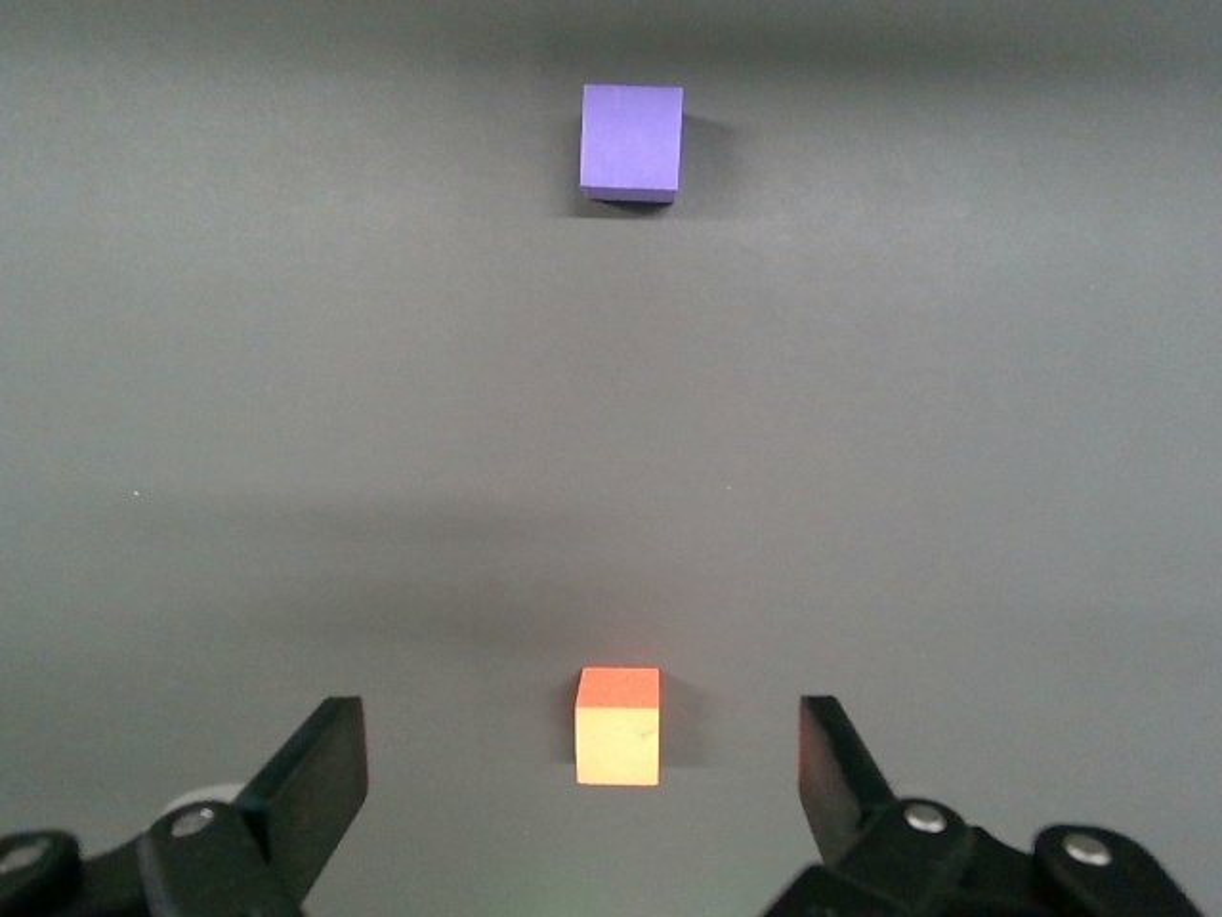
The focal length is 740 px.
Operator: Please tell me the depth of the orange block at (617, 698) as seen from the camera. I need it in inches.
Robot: 21.2 inches.
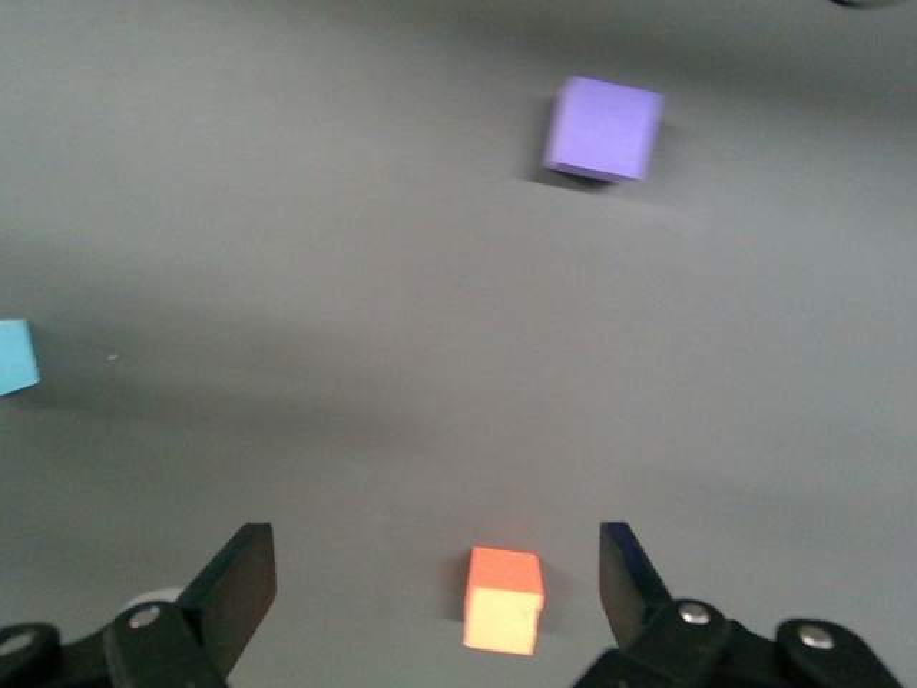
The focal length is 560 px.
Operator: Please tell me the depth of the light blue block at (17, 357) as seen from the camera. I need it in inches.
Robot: 19.0 inches.
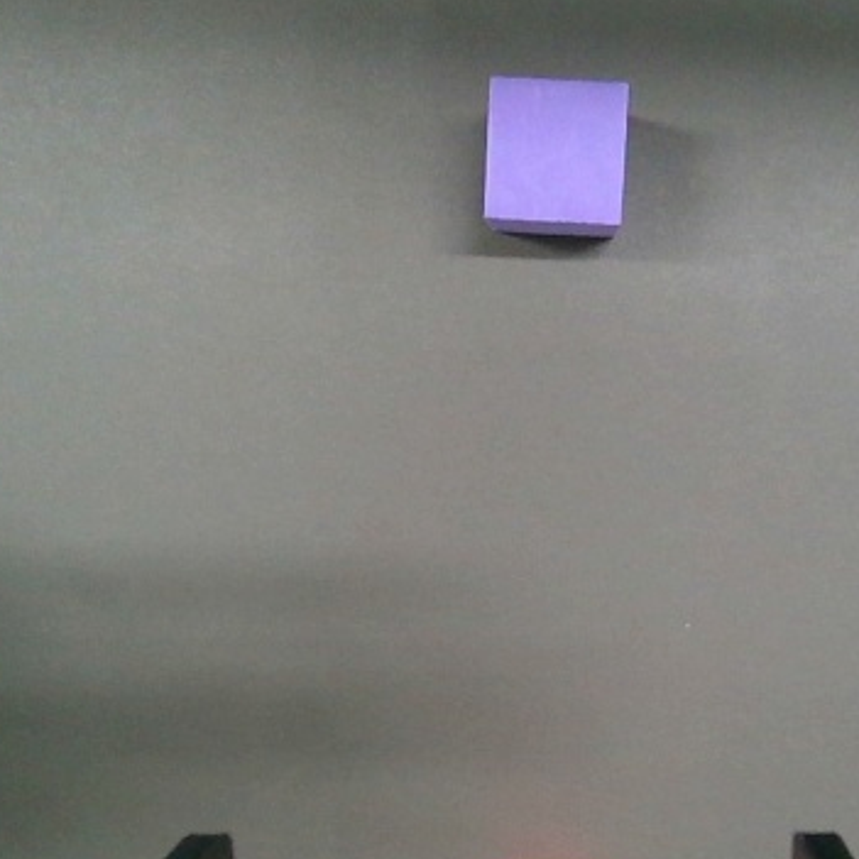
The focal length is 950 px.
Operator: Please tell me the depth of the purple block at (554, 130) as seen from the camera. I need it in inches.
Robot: 16.2 inches.
